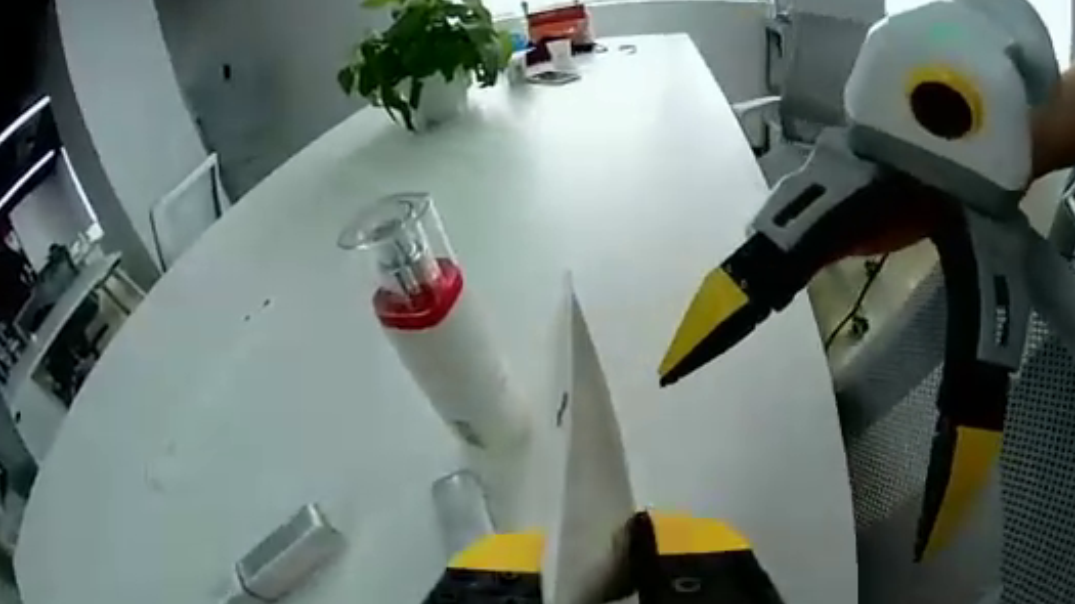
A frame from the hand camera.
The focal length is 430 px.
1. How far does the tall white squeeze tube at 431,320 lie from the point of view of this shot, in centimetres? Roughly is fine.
19cm
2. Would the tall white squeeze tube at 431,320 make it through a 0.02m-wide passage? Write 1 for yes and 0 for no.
0
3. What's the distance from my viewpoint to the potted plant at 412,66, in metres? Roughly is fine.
0.72m
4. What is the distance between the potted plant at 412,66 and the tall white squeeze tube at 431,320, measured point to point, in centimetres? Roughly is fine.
78cm
